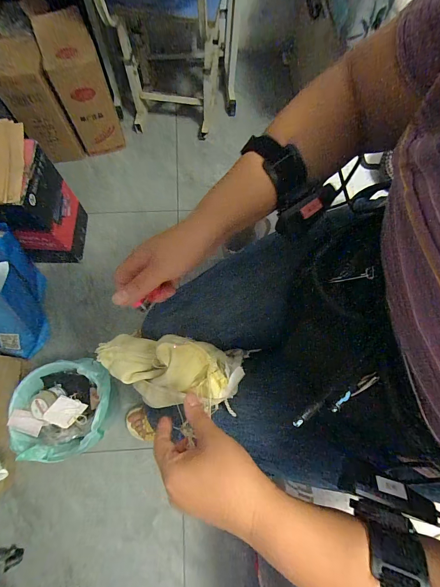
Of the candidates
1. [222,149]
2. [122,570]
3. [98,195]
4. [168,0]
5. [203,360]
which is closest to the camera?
[203,360]

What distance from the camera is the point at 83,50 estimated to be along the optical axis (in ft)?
3.13

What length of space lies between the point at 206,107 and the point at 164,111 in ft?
0.60

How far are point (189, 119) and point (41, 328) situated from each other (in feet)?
3.38

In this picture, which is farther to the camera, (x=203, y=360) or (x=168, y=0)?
(x=168, y=0)

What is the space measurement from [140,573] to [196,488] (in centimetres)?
81.4

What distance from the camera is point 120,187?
1.16m

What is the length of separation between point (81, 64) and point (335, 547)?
131.4 cm

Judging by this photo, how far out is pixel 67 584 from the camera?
29.82 inches

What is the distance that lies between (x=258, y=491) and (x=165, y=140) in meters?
1.32

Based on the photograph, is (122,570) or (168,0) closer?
(122,570)

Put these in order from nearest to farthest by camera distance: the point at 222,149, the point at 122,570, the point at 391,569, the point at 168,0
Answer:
1. the point at 391,569
2. the point at 122,570
3. the point at 168,0
4. the point at 222,149

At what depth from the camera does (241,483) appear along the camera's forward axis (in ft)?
0.77

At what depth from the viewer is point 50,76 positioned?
902 mm

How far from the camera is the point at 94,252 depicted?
1.08m

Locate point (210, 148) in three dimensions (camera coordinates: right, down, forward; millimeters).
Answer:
(-44, -644, 1287)

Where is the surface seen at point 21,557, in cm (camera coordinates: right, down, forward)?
(-53.5, 71.1, 76.7)

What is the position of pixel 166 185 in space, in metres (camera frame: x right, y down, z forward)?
(-0.222, -0.442, 1.191)

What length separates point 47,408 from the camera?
26.58 inches

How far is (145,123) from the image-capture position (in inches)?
48.19

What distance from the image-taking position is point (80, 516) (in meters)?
0.81

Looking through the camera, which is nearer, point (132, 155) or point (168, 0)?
point (168, 0)

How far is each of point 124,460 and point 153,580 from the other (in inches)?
11.86
